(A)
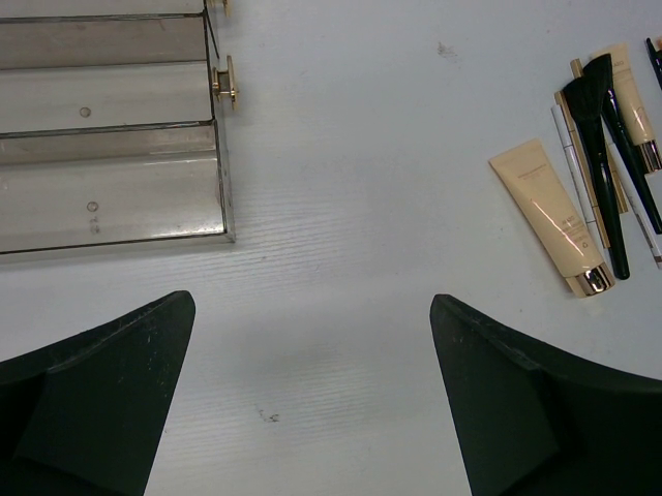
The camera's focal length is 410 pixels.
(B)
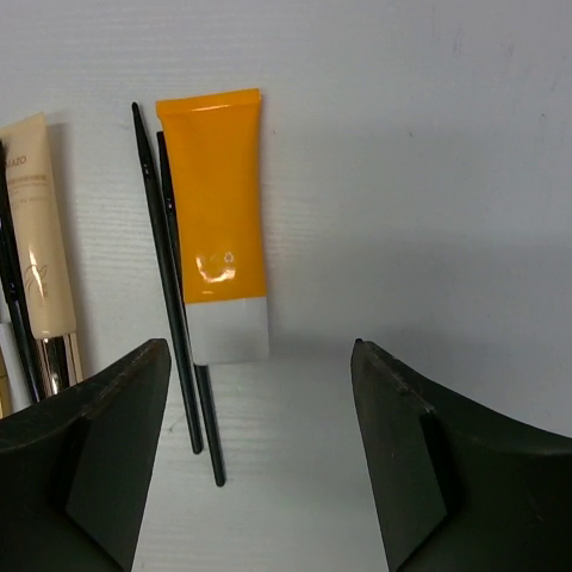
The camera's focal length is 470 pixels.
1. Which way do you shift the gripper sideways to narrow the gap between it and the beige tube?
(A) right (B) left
B
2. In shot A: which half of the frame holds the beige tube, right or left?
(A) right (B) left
A
